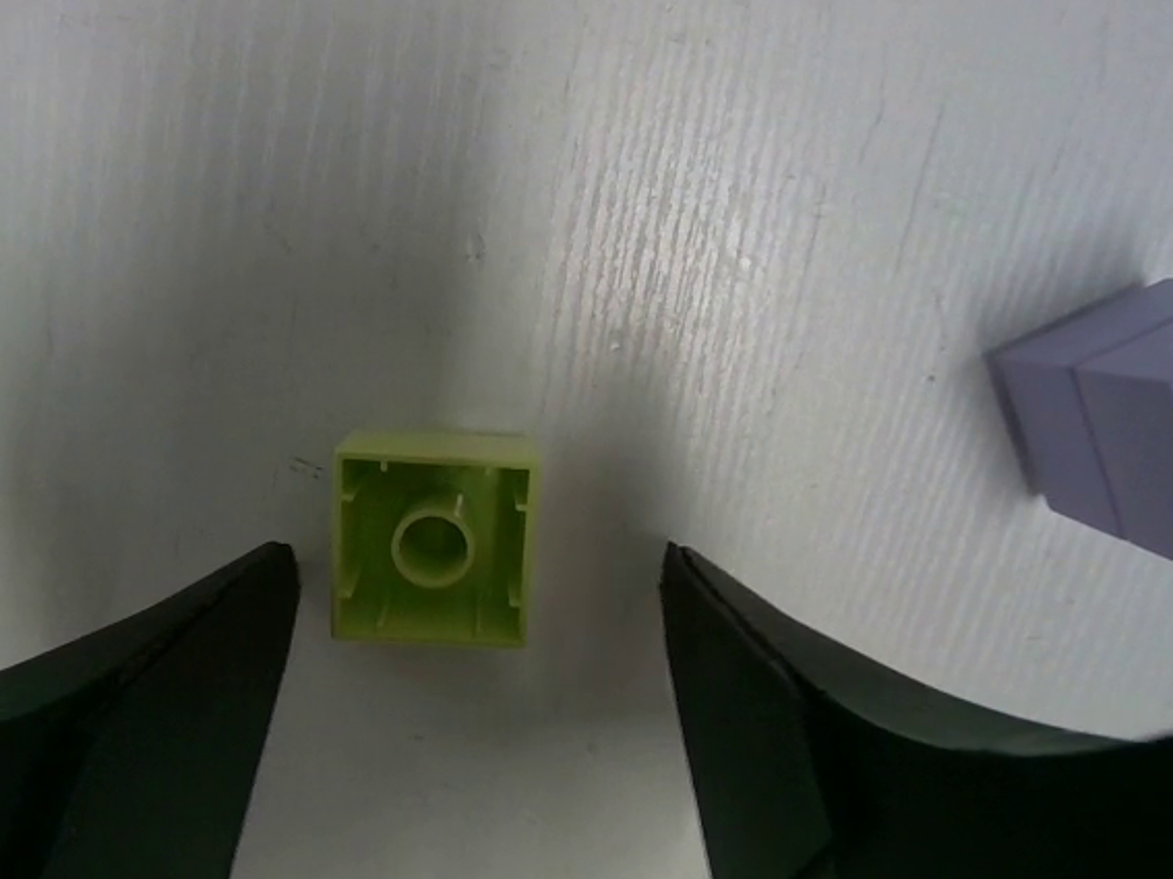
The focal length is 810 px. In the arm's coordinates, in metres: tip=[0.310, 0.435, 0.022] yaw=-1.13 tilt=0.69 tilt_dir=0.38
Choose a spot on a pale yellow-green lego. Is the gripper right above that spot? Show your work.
Pale yellow-green lego: pixel (435, 536)
Going straight down, the gripper lands at: (477, 563)
Gap right in the image ~ -0.007 m
Gap up in the image ~ 0.009 m
Image right, in the arm's axes = (cos(yaw), sin(yaw)) = (cos(-1.13), sin(-1.13)) = (0.427, -0.904)
Image up, in the arm's axes = (-sin(yaw), cos(yaw)) = (0.904, 0.427)
Move = gap right * image right + gap up * image up = -0.007 * (0.427, -0.904) + 0.009 * (0.904, 0.427) = (0.005, 0.010) m
Goal = tip + move = (0.310, 0.435) + (0.005, 0.010) = (0.315, 0.445) m
Distance to move = sqrt(0.005**2 + 0.010**2) = 0.011 m
Lined up (within 0.02 m)? 0.011 < 0.02, so yes
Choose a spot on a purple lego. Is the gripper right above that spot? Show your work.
Purple lego: pixel (1101, 410)
Going straight down, the gripper lands at: (477, 563)
Gap right in the image ~ 0.093 m
Gap up in the image ~ 0.033 m
Image right, in the arm's axes = (cos(yaw), sin(yaw)) = (cos(-1.13), sin(-1.13)) = (0.427, -0.904)
Image up, in the arm's axes = (-sin(yaw), cos(yaw)) = (0.904, 0.427)
Move = gap right * image right + gap up * image up = 0.093 * (0.427, -0.904) + 0.033 * (0.904, 0.427) = (0.070, -0.070) m
Goal = tip + move = (0.310, 0.435) + (0.070, -0.070) = (0.380, 0.365) m
Distance to move = sqrt(0.070**2 + (-0.070)**2) = 0.099 m
Lined up (within 0.02 m)? 0.099 >= 0.02, so no
